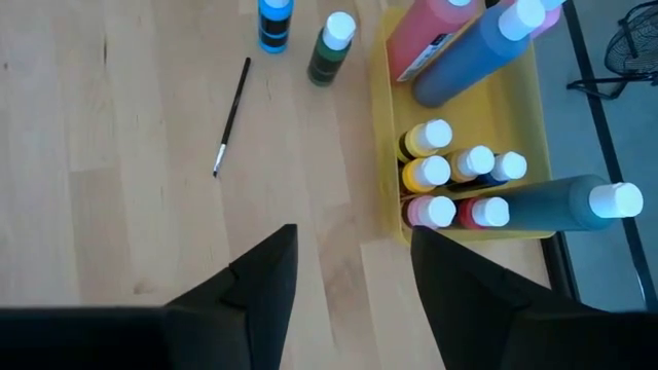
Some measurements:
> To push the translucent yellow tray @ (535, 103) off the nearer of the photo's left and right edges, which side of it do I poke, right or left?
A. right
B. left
B. left
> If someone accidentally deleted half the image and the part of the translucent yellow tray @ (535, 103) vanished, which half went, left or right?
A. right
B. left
A. right
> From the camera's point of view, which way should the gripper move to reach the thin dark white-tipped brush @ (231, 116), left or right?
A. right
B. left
B. left
